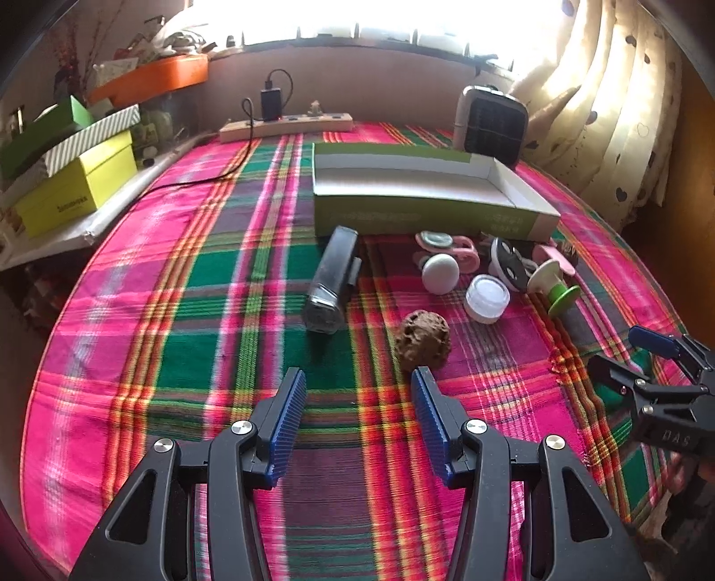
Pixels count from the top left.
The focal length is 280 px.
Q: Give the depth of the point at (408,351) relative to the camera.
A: ~0.127 meters.
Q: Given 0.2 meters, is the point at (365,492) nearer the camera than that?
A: Yes.
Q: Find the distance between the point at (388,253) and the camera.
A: ~0.200 meters.
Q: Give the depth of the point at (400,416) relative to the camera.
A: ~0.122 meters.
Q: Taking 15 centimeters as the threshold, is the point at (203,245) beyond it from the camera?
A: Yes.
